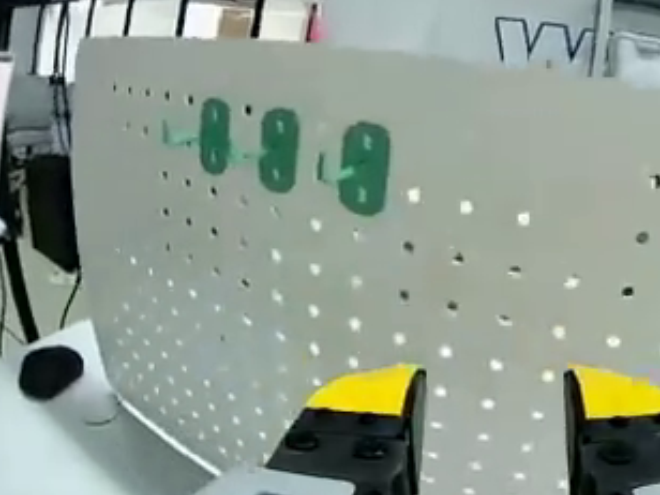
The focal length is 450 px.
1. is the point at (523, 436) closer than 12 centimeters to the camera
No
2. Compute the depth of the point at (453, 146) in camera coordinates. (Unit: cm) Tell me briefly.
The distance from the camera to the point at (453, 146) is 18.5 centimeters.
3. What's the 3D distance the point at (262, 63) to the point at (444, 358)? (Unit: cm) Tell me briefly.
Taking depth into account, the point at (262, 63) and the point at (444, 358) are 17.9 centimeters apart.
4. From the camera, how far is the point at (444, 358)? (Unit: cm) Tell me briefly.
The point at (444, 358) is at a depth of 22.0 centimeters.
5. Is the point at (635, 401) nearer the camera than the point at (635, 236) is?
Yes
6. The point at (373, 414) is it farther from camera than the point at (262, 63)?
No
